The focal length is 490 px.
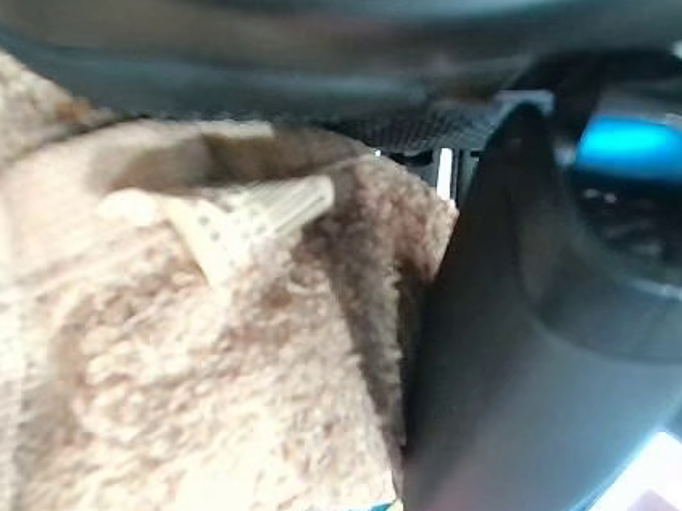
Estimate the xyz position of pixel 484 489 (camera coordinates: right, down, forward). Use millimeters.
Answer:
(21, 35, 70)

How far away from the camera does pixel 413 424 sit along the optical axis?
2.92 inches

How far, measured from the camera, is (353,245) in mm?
74

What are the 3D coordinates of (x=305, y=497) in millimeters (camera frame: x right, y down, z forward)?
(-5, 36, 72)

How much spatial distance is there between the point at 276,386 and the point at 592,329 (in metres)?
0.043

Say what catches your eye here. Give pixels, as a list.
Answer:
- cloth (129, 397)

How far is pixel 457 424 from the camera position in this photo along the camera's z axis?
0.068 meters

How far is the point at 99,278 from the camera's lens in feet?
0.247

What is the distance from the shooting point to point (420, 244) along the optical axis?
7.7 cm

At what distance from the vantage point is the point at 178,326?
7.2 cm

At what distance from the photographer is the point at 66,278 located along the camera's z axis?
7.6 centimetres

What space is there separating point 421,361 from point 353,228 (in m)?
0.023

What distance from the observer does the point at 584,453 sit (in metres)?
0.062

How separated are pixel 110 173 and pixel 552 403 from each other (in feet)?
0.232

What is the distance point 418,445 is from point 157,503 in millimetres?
39
